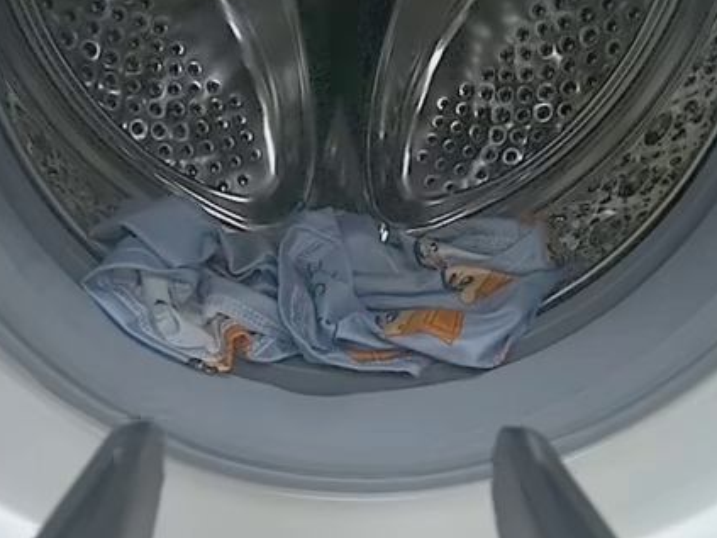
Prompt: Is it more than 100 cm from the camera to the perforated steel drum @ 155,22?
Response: No.

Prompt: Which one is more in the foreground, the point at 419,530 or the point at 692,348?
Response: It looks like the point at 692,348 is nearer.

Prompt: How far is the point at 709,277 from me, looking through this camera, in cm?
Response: Close to 31.7 cm.

